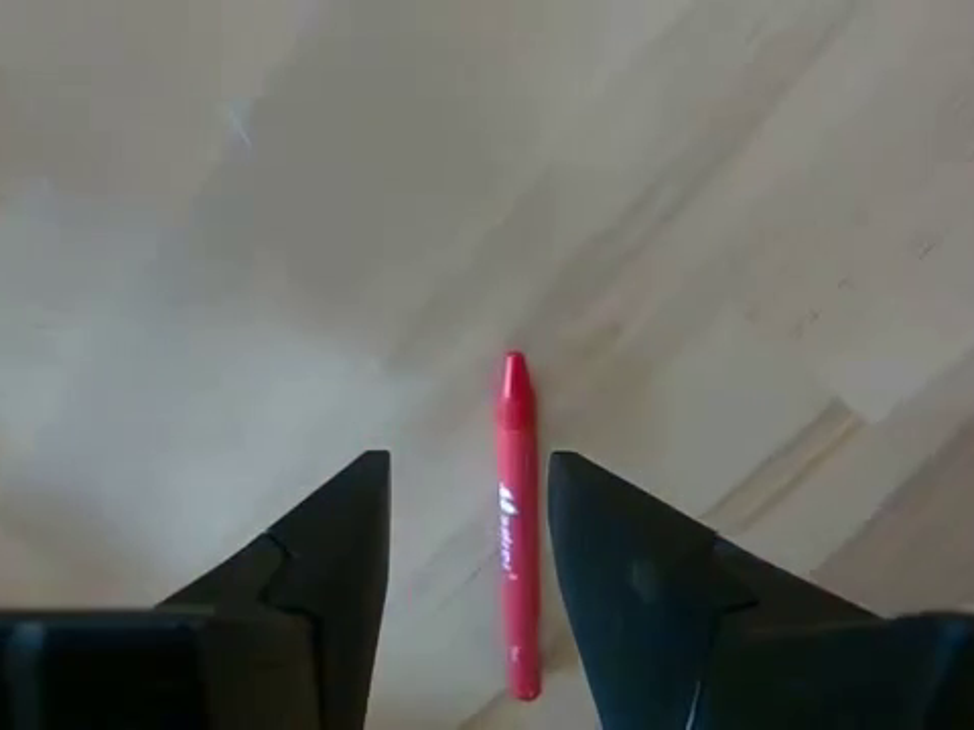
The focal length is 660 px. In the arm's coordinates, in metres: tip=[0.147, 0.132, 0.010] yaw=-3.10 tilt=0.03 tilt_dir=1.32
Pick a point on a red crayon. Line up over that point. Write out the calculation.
Red crayon: pixel (516, 516)
Going straight down, the gripper lands at: (471, 416)
Offset right in the picture ≈ 0.011 m
Offset up in the picture ≈ -0.023 m
Picture right, in the arm's axes = (cos(yaw), sin(yaw)) = (cos(-3.10), sin(-3.10)) = (-0.999, -0.042)
Picture up, in the arm's axes = (-sin(yaw), cos(yaw)) = (0.042, -0.999)
Move = offset right × picture right + offset up × picture up = 0.011 × (-0.999, -0.042) + (-0.023) × (0.042, -0.999) = (-0.012, 0.023) m
Goal = tip + move = (0.147, 0.132) + (-0.012, 0.023) = (0.135, 0.155) m
Distance to move = √((-0.012)² + 0.023²) = 0.026 m
Lined up already (within 0.02 m)? 0.026 ≥ 0.02, so no
